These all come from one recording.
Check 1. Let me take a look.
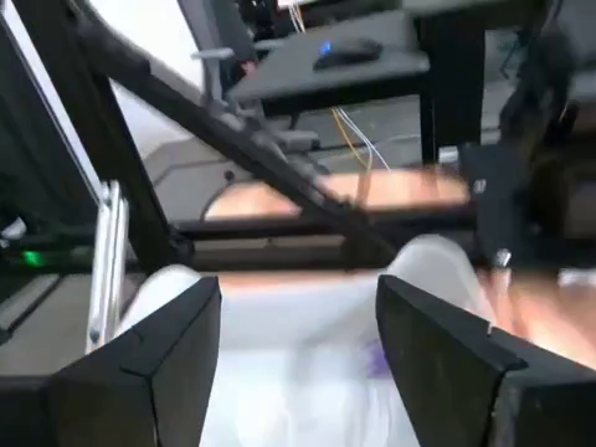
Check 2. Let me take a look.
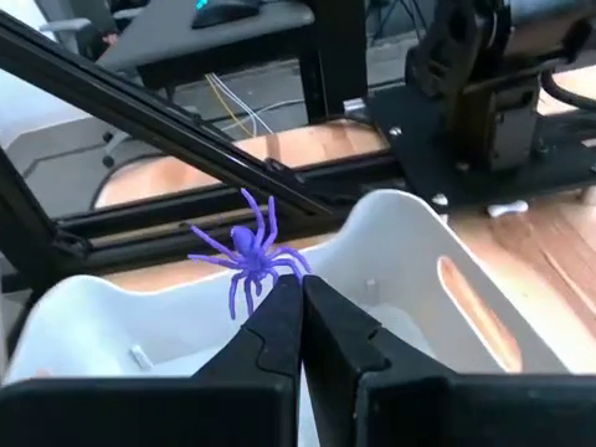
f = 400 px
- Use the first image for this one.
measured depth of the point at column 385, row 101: 0.71 m
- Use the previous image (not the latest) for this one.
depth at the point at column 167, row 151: 3.30 m
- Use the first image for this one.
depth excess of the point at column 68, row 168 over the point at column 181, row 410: 2.06 m
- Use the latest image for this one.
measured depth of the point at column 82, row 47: 1.98 m
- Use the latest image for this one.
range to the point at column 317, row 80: 0.71 m
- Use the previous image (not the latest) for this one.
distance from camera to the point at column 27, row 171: 1.93 m
